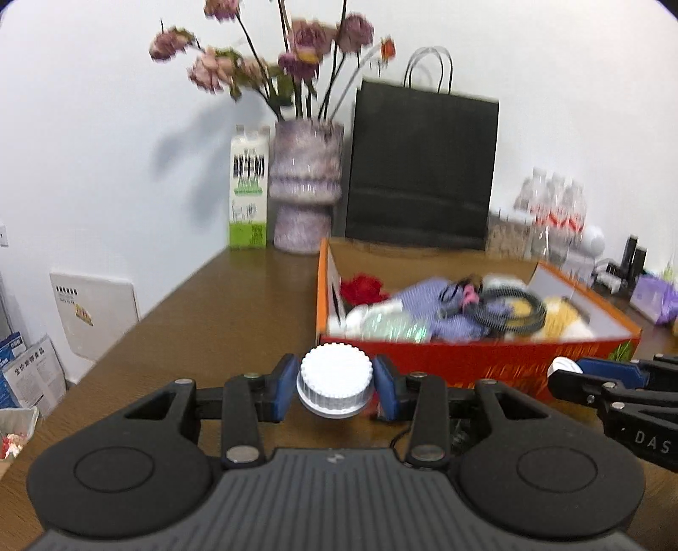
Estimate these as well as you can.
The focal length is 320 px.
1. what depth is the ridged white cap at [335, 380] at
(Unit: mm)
141 millimeters
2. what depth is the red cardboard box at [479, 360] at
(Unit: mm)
194 millimeters
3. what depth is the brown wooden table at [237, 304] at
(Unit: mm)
370 millimeters
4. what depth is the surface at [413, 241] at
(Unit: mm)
548 millimeters
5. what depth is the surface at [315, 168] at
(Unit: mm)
504 millimeters
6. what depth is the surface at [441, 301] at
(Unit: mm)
335 millimeters
